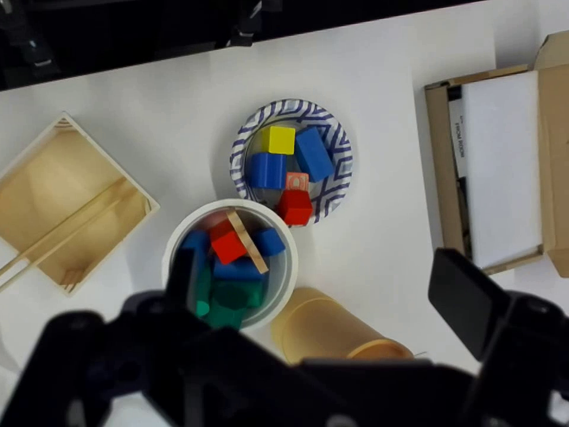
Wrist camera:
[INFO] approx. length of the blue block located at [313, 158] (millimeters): 61
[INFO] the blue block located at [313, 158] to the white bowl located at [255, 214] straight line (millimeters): 99
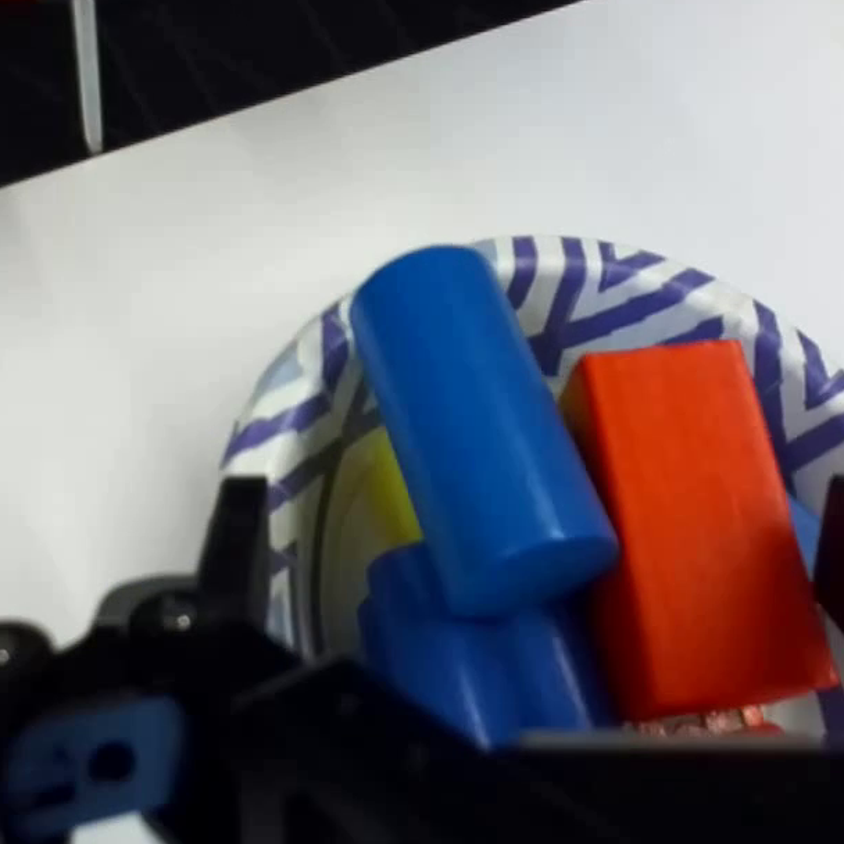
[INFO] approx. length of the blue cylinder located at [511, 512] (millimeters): 68
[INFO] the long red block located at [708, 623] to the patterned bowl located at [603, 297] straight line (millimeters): 86
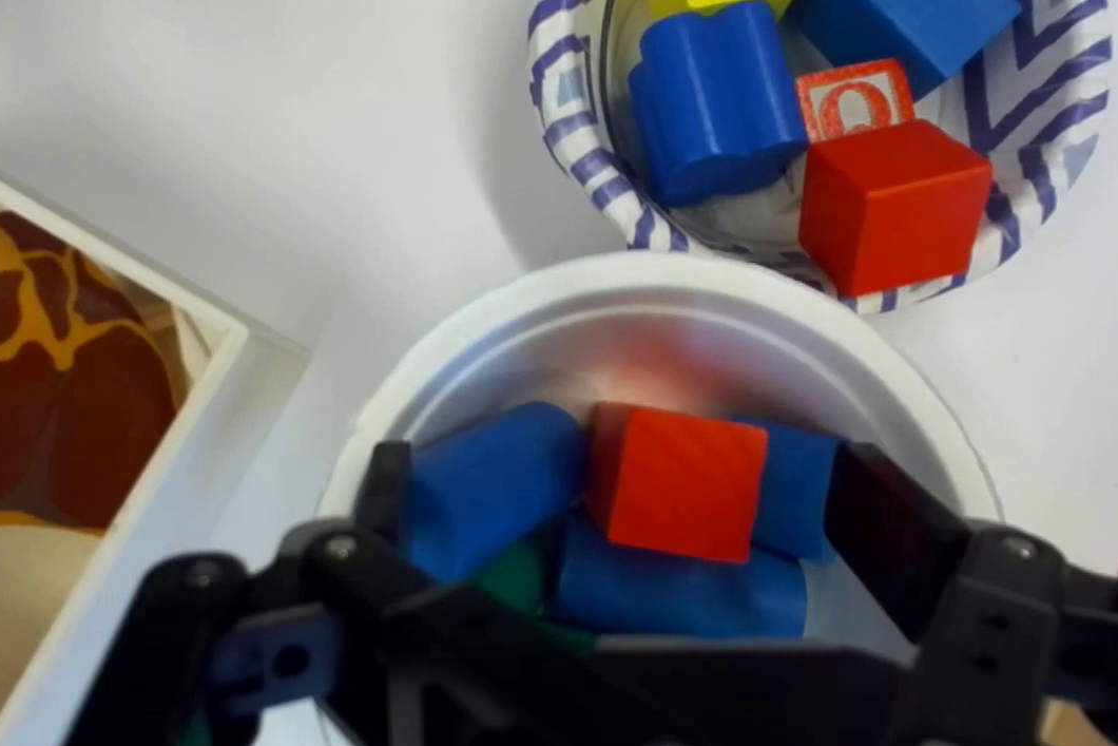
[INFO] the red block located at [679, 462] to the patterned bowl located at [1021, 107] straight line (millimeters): 151
